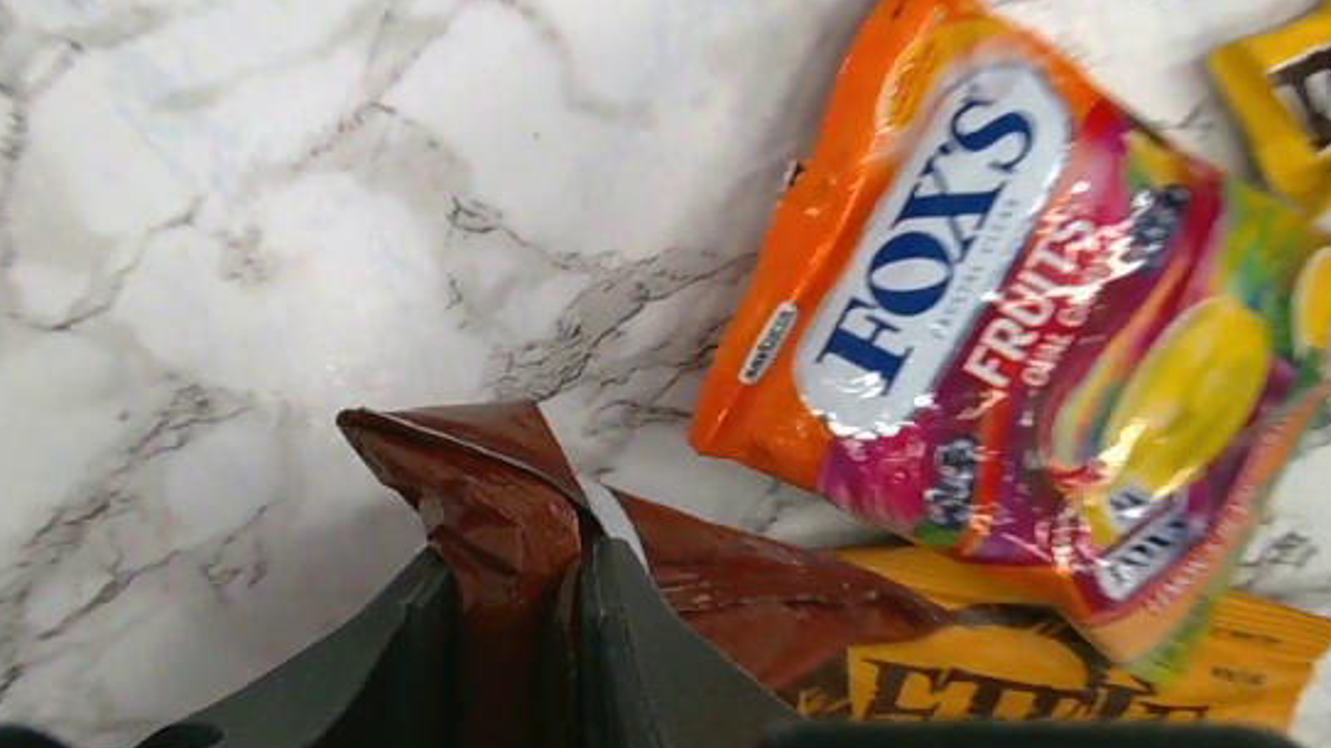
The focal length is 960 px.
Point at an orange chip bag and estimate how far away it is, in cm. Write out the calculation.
Location: (1038, 342)
Endpoints: (925, 543), (1139, 124)
Size in the image = √((1139 - 925)² + (543 - 124)²) = 470 px
Real size ≈ 11.6 cm
Depth = focal length · real size / size in the image = 960 · 11.6 / 470 = 23.7 cm
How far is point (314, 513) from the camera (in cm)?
26.7
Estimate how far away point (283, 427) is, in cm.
26.3
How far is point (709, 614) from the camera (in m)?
0.197
